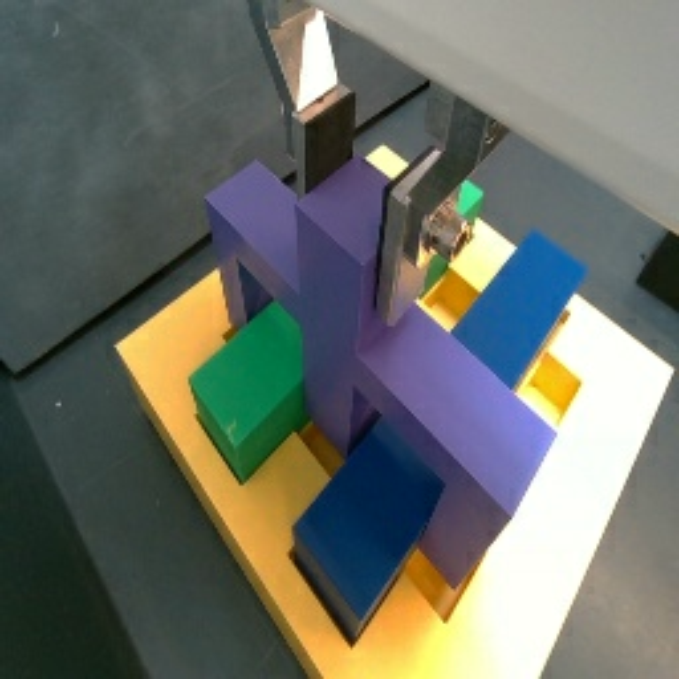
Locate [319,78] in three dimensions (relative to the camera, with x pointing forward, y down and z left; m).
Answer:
(0.130, -0.062, 0.004)

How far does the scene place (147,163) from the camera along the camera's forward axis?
0.32 meters

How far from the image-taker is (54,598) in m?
0.17

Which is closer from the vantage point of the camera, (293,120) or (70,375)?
(293,120)

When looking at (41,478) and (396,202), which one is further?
(41,478)

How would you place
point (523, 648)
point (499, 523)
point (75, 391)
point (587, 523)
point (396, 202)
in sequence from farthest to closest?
point (75, 391), point (587, 523), point (523, 648), point (499, 523), point (396, 202)

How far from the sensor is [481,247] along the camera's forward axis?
284mm

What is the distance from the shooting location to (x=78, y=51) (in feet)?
0.95

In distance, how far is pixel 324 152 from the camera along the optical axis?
0.14 m

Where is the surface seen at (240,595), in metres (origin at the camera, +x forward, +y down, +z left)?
(0.224, 0.103, 0.049)

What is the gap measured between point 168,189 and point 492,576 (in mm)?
297

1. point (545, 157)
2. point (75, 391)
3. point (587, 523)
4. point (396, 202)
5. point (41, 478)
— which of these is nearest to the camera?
point (396, 202)

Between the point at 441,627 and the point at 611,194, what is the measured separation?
393mm

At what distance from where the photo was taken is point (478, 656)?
166mm

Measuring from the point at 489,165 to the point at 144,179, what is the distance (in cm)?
32.9

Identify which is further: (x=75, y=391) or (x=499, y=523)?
(x=75, y=391)

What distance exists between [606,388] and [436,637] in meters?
0.15

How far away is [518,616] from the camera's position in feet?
0.57

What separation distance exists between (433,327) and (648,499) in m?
0.21

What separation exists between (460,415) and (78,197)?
0.29 m

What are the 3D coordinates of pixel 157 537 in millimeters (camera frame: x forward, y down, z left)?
(236, 84, 99)

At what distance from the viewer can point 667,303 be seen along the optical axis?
1.125ft

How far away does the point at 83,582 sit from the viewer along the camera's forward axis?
205 millimetres
